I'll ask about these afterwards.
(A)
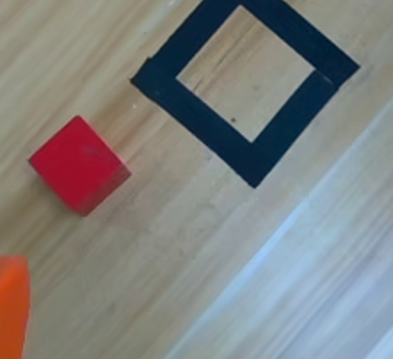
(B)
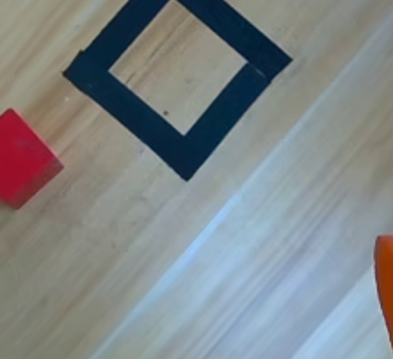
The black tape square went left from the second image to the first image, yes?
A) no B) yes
A) no
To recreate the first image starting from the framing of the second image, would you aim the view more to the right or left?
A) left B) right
A) left
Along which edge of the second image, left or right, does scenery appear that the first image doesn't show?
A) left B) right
B) right
